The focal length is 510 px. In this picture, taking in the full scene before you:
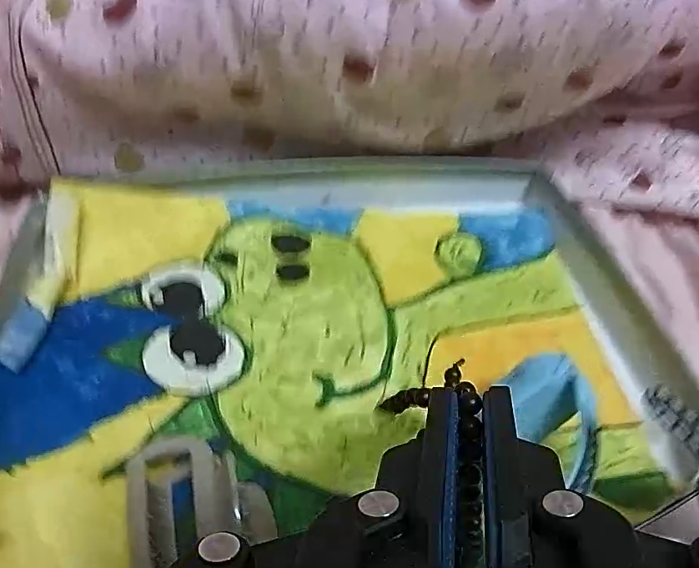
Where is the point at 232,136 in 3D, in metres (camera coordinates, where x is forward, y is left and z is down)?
(0.301, 0.075, -0.089)

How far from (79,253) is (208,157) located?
0.330 ft

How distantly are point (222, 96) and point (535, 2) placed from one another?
0.576 feet

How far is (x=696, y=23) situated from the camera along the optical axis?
0.23 meters

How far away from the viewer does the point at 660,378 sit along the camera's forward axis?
24.2 cm

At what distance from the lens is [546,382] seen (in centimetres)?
19.9

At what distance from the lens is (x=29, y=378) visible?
223mm

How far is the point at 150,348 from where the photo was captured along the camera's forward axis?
0.25 metres

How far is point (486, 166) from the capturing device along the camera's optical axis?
336 mm

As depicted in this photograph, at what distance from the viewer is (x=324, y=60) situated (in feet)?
0.81

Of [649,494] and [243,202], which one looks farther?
[243,202]

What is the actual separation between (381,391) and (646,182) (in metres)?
0.28

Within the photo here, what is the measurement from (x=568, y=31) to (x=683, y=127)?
0.645ft

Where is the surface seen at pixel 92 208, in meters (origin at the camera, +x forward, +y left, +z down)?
(0.277, 0.156, -0.043)

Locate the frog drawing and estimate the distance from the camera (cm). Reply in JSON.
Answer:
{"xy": [294, 312], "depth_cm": 27.6}

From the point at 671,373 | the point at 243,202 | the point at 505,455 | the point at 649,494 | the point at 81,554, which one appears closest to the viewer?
the point at 505,455

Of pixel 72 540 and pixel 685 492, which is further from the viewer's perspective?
pixel 685 492

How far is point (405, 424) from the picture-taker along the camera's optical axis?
0.23 meters
